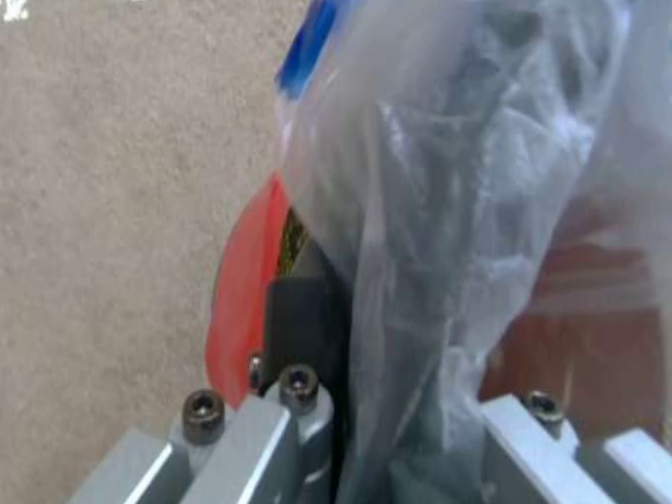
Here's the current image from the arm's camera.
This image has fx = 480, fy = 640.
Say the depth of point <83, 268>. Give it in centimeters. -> 37.2 cm
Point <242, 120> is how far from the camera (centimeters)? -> 44.2 cm
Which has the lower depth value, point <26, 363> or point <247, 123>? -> Point <26, 363>
